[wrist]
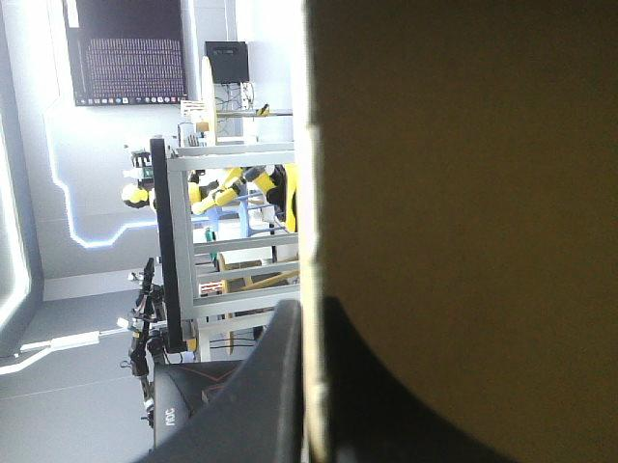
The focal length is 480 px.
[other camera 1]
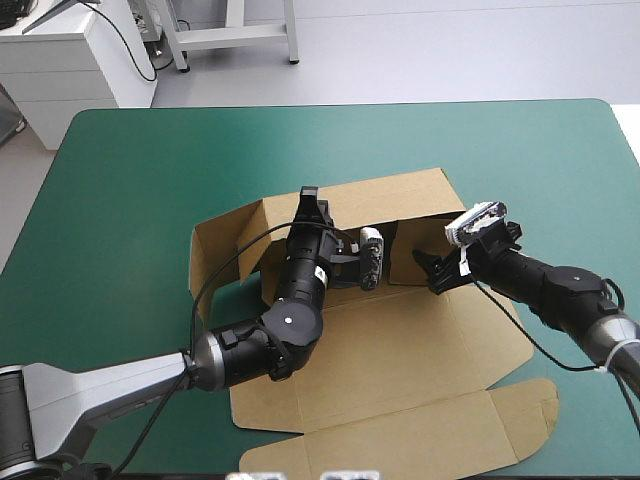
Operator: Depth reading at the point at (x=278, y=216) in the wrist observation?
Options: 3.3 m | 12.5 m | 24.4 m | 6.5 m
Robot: 3.3 m
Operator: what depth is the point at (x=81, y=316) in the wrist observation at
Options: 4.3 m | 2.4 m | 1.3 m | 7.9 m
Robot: 4.3 m
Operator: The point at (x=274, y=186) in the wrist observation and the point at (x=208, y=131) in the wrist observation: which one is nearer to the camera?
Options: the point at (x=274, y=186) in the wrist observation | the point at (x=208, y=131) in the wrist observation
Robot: the point at (x=274, y=186) in the wrist observation
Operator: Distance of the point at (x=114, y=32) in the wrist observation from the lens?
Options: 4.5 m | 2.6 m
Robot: 4.5 m
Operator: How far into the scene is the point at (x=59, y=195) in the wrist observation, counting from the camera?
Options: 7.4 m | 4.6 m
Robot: 4.6 m
